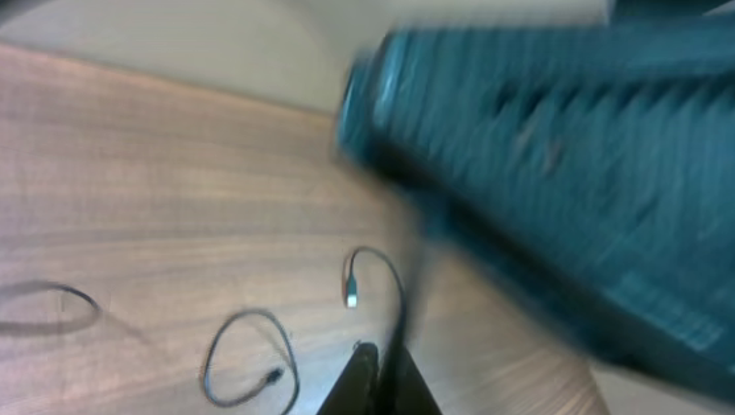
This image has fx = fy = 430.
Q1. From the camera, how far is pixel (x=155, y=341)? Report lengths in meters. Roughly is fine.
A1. The depth is 0.42m.

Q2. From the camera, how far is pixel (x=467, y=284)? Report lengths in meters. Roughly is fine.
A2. The depth is 0.80m.

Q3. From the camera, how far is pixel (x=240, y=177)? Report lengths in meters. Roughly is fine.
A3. The depth is 0.58m.

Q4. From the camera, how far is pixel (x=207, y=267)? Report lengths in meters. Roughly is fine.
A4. The depth is 0.49m.

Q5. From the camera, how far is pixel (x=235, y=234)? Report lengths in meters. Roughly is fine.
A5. The depth is 0.54m.

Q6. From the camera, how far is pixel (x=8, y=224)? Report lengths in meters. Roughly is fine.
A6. The depth is 0.39m.

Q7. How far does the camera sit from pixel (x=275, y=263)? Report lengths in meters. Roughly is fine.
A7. Approximately 0.55m.

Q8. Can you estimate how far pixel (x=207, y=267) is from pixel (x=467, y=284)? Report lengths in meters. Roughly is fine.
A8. About 0.49m.

